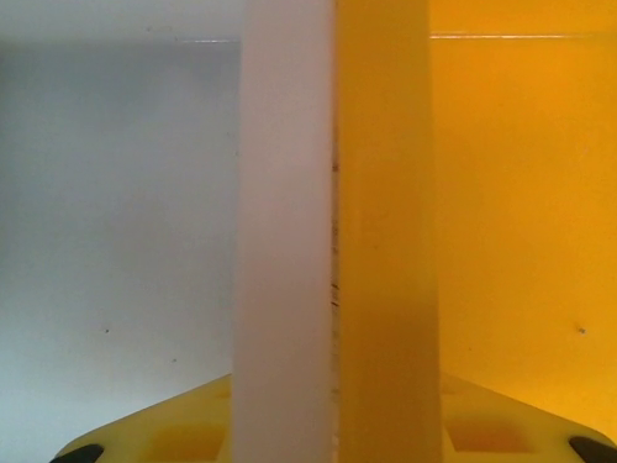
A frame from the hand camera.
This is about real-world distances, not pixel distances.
d(pixel (605,337), pixel (206,421)): 100 mm
depth of pixel (26,30): 129 mm
depth reading for pixel (491,0): 112 mm
foreground pick, pixel (206,421) vs pixel (505,289): pixel (206,421)
pixel (605,337) or pixel (491,409) in front: pixel (491,409)
depth to pixel (476,336): 117 mm
